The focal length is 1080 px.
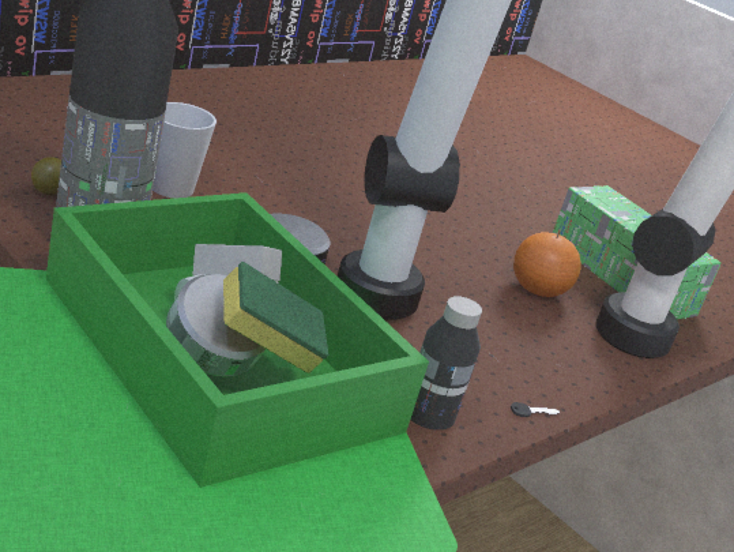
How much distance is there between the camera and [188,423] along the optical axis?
0.804 m

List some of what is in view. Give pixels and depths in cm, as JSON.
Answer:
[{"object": "block", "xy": [233, 255], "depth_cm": 94.2}, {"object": "sponge", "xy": [274, 318], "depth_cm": 85.1}, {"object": "ball", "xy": [46, 175], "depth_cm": 111.4}, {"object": "bottle", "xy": [448, 364], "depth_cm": 90.8}]

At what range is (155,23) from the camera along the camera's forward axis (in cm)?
94.1

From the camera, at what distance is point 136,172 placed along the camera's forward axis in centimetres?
100.4

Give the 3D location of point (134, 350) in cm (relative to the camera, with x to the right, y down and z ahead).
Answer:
(-18.6, 6.0, 86.4)

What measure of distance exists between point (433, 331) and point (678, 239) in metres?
0.316

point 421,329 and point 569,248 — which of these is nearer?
point 421,329

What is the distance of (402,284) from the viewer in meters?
1.079

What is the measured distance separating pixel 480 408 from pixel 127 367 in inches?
12.64

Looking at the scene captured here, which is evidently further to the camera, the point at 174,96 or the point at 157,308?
the point at 174,96

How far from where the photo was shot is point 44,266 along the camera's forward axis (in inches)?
40.05

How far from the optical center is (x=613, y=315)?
45.00 inches

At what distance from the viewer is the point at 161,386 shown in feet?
2.732

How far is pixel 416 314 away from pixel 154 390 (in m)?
0.347

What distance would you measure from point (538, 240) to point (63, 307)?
51.4 centimetres

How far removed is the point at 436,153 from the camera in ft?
3.291

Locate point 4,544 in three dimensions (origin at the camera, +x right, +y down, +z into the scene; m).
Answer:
(-0.238, 0.176, 0.709)

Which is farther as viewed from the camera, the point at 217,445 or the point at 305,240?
the point at 305,240
